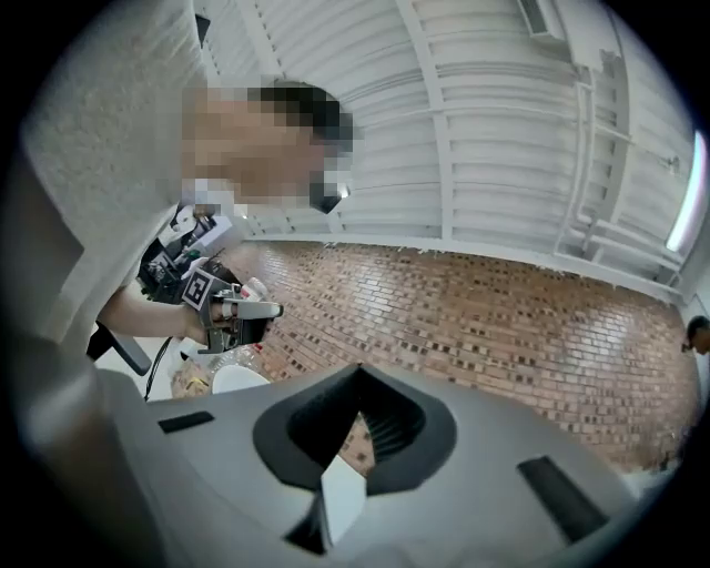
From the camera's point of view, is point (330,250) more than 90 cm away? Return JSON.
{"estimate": true}
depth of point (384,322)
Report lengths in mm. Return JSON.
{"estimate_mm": 1251}
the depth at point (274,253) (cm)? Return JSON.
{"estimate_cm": 269.1}
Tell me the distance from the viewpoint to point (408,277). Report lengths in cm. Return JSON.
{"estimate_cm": 151.2}
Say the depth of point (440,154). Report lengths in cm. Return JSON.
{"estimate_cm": 132.2}
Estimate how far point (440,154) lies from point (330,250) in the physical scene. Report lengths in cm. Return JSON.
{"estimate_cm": 172.0}
